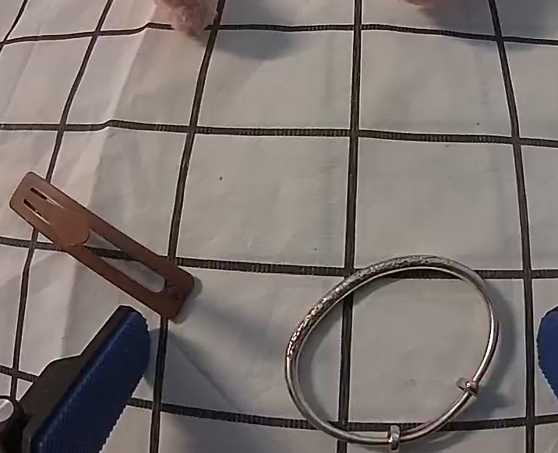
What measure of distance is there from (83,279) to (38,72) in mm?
81

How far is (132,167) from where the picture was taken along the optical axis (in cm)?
13.5

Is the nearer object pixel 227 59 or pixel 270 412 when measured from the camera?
pixel 270 412

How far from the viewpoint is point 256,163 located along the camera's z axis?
131 mm

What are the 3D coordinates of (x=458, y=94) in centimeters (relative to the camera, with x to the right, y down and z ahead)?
(5.3, -3.9, 13.0)

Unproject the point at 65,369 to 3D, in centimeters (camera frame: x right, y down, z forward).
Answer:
(-4.4, 2.9, 8.7)

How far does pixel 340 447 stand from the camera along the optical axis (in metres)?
0.11

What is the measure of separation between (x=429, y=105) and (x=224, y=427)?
10.4cm

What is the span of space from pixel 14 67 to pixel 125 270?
98 mm

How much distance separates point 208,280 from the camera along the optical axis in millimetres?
123

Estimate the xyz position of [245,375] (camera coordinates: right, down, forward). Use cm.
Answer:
(-0.9, 3.7, 11.5)

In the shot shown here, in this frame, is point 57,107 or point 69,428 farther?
point 57,107

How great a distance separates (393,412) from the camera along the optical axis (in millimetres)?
107

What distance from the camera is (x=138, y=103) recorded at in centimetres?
14.1

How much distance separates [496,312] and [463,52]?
3.17 inches

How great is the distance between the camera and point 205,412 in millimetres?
113

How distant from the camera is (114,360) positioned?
0.10 metres

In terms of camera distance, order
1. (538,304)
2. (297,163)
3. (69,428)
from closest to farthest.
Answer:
(69,428), (538,304), (297,163)

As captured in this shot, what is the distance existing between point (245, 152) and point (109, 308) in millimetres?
58

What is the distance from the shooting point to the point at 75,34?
0.16m

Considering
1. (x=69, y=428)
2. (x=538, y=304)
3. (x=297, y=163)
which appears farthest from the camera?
(x=297, y=163)

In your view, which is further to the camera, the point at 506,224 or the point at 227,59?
the point at 227,59

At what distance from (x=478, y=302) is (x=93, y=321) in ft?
0.33
